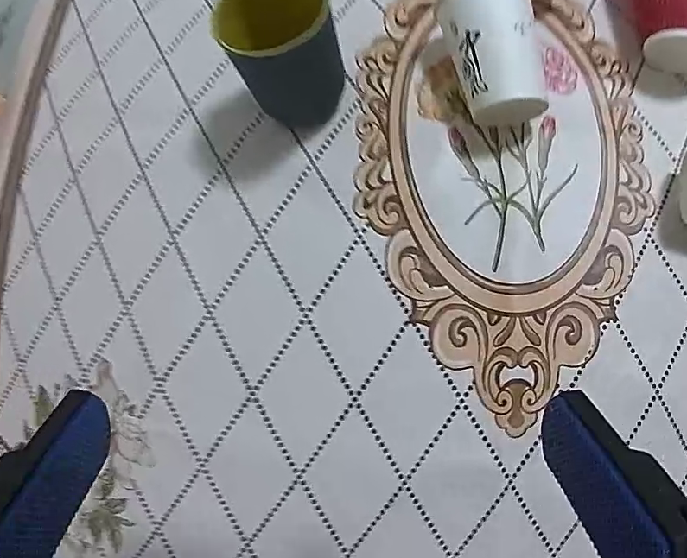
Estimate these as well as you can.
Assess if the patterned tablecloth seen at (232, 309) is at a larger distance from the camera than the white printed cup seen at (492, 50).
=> Yes
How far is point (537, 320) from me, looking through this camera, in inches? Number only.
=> 13.1
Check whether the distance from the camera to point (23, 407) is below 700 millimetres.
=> Yes
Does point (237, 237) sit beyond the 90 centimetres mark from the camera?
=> No
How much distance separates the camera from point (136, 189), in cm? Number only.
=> 39.1
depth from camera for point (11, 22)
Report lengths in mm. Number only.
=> 461
